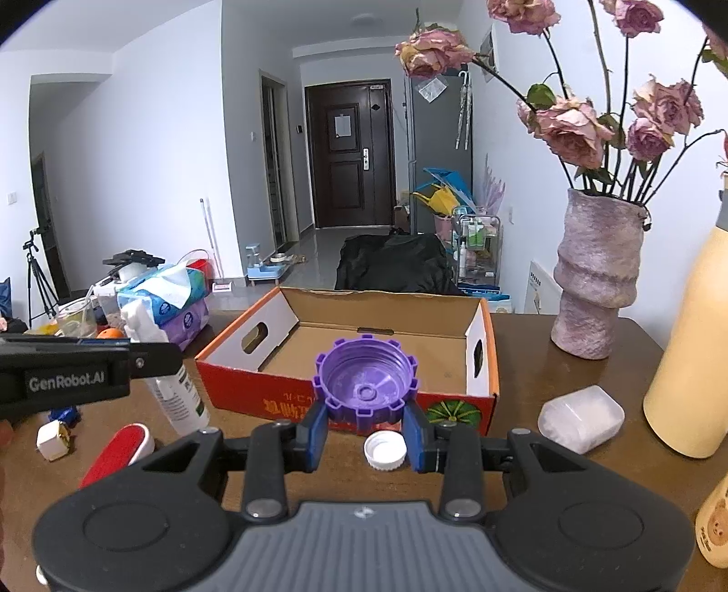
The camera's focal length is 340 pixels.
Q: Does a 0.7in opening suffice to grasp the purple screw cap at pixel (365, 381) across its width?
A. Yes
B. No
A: B.
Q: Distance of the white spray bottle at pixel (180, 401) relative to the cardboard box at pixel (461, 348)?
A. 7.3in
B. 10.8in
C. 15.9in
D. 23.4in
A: C.
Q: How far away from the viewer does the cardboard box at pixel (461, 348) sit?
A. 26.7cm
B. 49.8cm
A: B.
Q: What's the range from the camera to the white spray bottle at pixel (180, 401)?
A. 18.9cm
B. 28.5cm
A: A.
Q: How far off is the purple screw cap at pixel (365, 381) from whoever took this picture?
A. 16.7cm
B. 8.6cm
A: A.
